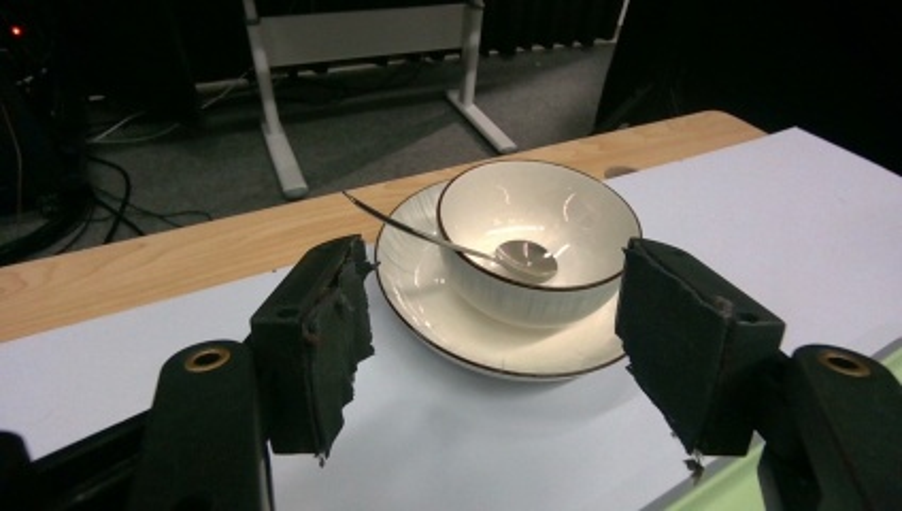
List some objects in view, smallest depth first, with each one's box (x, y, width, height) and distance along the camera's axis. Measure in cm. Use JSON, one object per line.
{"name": "white bowl", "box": [436, 160, 204, 168], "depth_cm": 29.2}
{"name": "metal spoon", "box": [343, 192, 214, 91], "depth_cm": 29.5}
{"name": "white plate", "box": [374, 183, 249, 198], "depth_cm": 30.5}
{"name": "white metal stand", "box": [243, 0, 274, 200], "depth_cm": 153.6}

